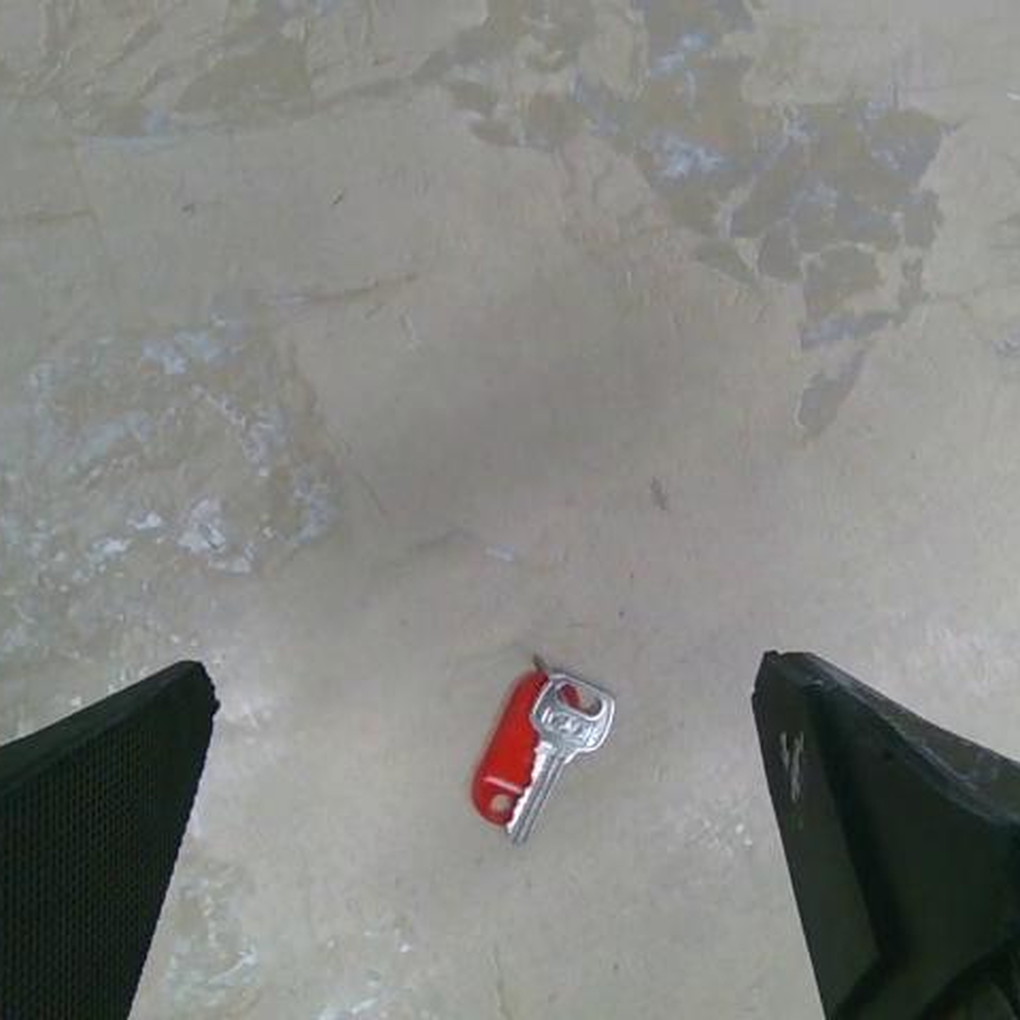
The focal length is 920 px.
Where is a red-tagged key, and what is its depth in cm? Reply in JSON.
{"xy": [502, 774], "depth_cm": 27.9}
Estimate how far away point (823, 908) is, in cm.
11.6
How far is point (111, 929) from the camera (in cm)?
10.5
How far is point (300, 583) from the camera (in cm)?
27.4
